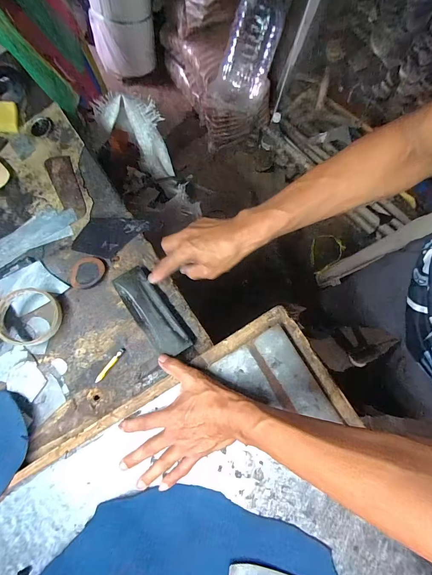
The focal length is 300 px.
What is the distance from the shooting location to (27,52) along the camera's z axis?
513 mm

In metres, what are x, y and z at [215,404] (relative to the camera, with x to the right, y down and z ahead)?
(-0.001, 0.137, 0.351)

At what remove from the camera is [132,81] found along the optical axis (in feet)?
5.376

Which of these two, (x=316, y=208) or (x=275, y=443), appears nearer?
(x=275, y=443)

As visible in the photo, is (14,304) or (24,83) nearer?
(14,304)

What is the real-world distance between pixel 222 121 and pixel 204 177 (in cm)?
26.3

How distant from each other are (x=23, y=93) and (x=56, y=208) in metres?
0.256

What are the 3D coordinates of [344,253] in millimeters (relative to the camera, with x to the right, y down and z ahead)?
(599, -158, 1397)

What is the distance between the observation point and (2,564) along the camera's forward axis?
37.8 centimetres

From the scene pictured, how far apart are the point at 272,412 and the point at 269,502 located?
0.148 metres

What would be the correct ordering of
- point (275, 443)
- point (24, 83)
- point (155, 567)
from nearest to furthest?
point (275, 443)
point (155, 567)
point (24, 83)

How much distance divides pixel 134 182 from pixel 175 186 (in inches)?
5.55

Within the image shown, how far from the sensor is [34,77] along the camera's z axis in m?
0.543

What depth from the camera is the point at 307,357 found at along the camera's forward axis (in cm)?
39.4

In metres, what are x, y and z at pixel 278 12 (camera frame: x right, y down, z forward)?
(0.244, -1.068, 1.160)

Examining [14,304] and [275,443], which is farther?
[14,304]

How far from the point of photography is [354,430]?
26.4cm

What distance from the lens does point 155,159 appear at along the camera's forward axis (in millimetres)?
756

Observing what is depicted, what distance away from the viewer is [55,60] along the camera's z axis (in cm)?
57.0

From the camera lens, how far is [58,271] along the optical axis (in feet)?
1.583

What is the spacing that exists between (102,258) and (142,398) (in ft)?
0.752

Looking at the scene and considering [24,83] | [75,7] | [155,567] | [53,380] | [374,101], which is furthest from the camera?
[75,7]

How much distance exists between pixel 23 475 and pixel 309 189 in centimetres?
52.5
